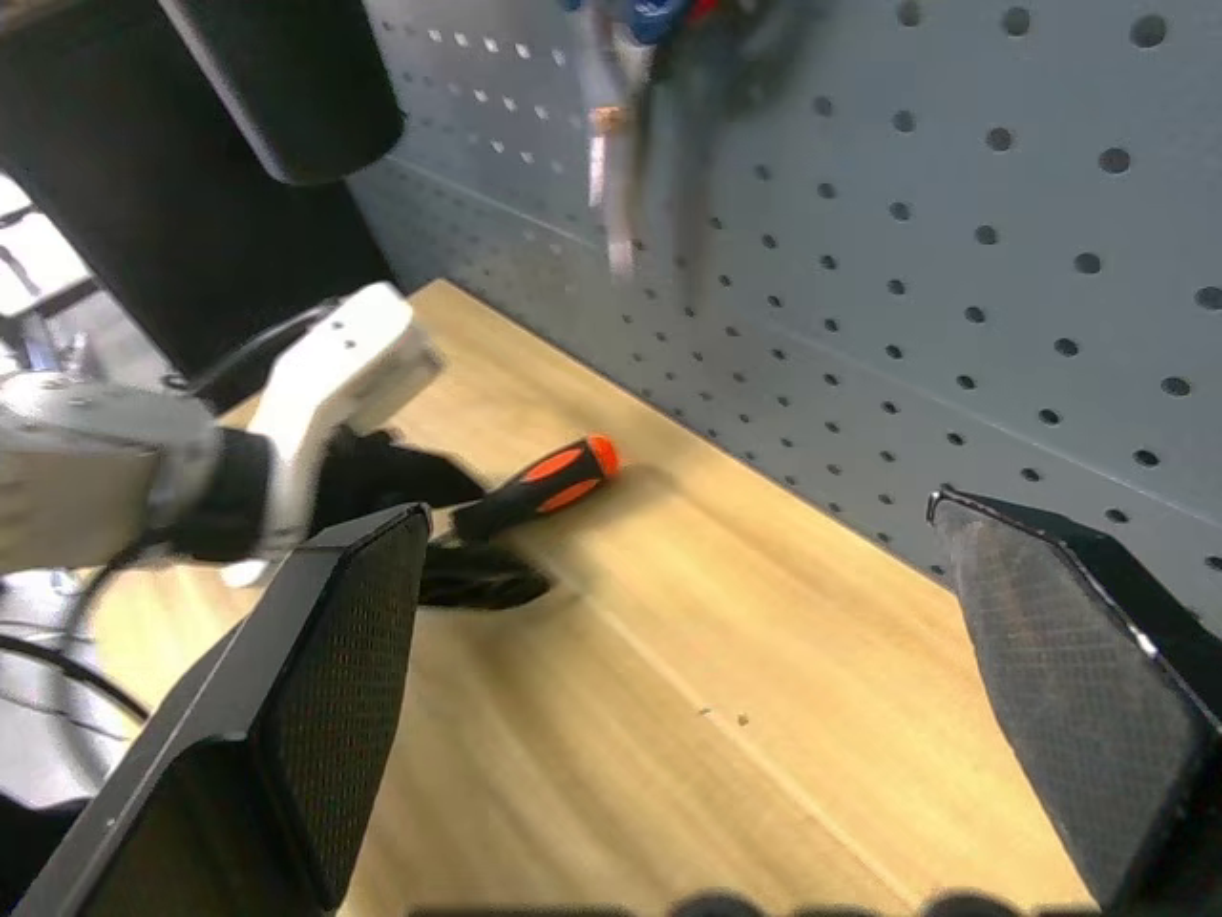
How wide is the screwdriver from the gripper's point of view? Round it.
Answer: 1 inch.
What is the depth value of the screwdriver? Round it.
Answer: 14 inches.
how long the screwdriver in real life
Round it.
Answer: 3 inches.
